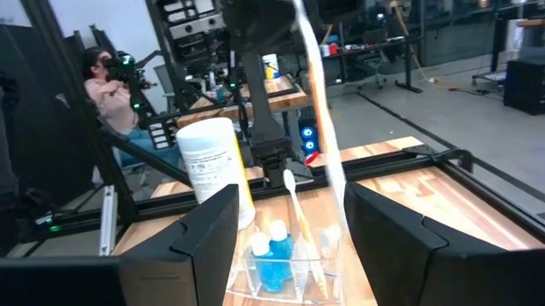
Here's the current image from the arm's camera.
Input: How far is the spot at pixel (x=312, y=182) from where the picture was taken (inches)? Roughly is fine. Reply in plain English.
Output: In this image, the depth of the spot at pixel (x=312, y=182) is roughly 25 inches.
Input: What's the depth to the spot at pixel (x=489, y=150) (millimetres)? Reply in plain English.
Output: In this image, the depth of the spot at pixel (x=489, y=150) is roughly 2245 millimetres.
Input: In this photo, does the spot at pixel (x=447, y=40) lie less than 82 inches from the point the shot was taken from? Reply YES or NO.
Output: NO.
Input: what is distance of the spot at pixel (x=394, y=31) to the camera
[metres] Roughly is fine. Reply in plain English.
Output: From the lens, the spot at pixel (x=394, y=31) is about 4.50 metres away.
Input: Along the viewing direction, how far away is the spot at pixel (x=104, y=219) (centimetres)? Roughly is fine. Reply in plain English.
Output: The spot at pixel (x=104, y=219) is at a depth of 59 centimetres.
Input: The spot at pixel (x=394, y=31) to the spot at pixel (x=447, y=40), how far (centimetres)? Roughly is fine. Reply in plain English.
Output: In the real scene, the spot at pixel (x=394, y=31) and the spot at pixel (x=447, y=40) are separated by 99 centimetres, point to point.
